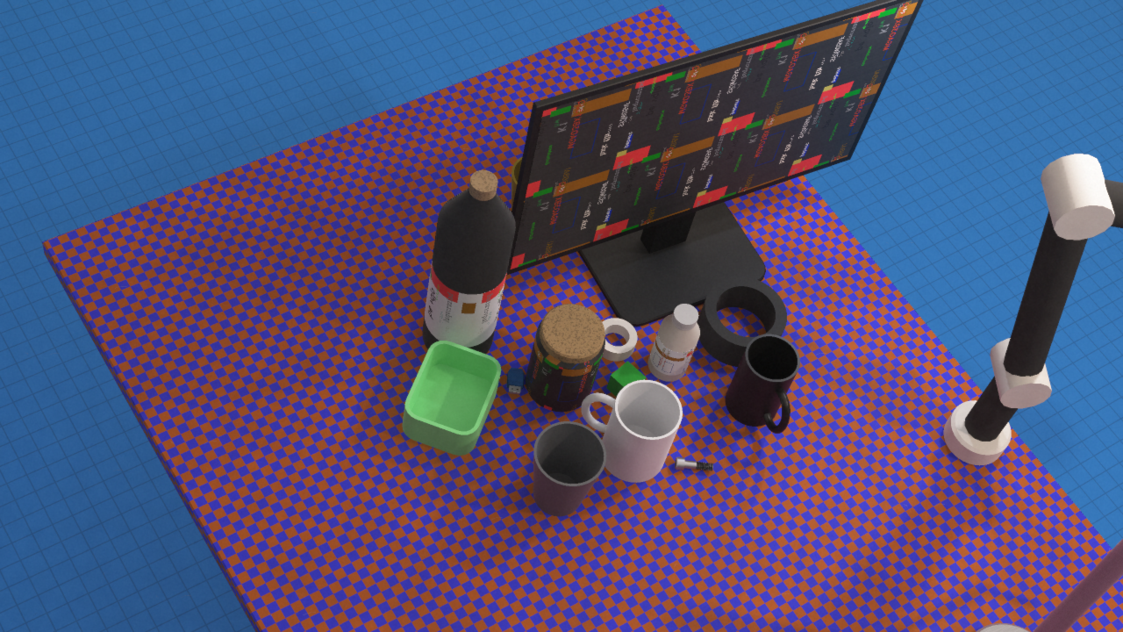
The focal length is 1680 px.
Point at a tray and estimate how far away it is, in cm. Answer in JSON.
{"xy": [451, 398], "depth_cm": 201.9}
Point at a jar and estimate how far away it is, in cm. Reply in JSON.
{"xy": [565, 357], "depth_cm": 193.1}
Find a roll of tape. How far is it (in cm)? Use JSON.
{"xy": [623, 331], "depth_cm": 209.8}
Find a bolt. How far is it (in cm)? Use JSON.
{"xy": [691, 464], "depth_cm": 200.6}
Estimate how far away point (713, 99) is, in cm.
191.1
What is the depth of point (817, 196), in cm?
227.7
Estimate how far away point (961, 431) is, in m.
2.06
